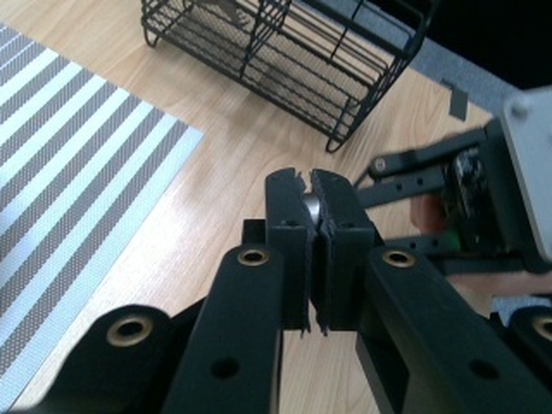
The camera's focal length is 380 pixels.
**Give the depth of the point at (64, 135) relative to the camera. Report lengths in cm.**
The z-distance from the camera to the point at (64, 135) is 28.8 cm.

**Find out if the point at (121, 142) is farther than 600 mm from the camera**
no

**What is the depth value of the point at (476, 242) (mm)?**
From the lens, the point at (476, 242) is about 162 mm away.

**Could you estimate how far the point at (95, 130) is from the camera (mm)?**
The range from the camera to the point at (95, 130) is 296 mm.

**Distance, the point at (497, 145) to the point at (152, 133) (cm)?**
The point at (152, 133) lies at a distance from the point at (497, 145) of about 25.1 cm.

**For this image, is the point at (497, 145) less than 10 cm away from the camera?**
no

